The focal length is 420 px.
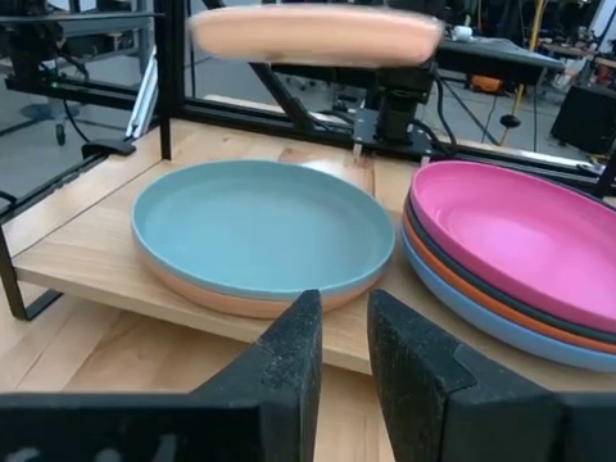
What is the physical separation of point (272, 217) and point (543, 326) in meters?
0.21

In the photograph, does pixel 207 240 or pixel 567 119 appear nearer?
pixel 207 240

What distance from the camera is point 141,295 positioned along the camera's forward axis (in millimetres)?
241

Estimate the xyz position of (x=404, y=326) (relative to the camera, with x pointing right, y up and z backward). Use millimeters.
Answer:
(19, -19, -82)

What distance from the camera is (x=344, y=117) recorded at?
70.4cm

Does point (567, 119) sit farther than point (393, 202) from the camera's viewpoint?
Yes

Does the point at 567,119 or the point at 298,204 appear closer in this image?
the point at 298,204

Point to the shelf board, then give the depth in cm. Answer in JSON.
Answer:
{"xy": [94, 262], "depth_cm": 26.2}

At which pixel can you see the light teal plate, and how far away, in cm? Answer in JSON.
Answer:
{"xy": [261, 225], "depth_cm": 33.2}

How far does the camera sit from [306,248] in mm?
314

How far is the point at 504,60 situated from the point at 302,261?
0.89m

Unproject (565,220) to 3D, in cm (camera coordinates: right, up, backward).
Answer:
(20.7, 0.9, -33.3)

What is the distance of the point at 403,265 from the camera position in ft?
1.01

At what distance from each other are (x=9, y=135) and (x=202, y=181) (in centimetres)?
251.6

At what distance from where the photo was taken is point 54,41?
2.094 feet

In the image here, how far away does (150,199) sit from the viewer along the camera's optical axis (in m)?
0.31

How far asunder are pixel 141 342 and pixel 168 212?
0.10 m

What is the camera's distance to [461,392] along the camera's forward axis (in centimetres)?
5.9

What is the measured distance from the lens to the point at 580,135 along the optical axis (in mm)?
3243
